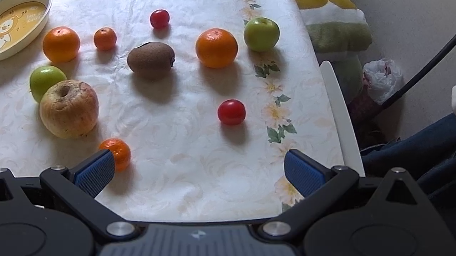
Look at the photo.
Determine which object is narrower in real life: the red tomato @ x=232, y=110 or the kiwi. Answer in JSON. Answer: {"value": "red tomato"}
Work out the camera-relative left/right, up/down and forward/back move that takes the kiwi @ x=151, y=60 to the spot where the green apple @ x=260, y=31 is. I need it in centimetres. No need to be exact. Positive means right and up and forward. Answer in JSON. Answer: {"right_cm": 14, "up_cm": 4, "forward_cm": 3}
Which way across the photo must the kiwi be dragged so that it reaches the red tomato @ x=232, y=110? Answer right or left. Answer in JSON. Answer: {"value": "right"}
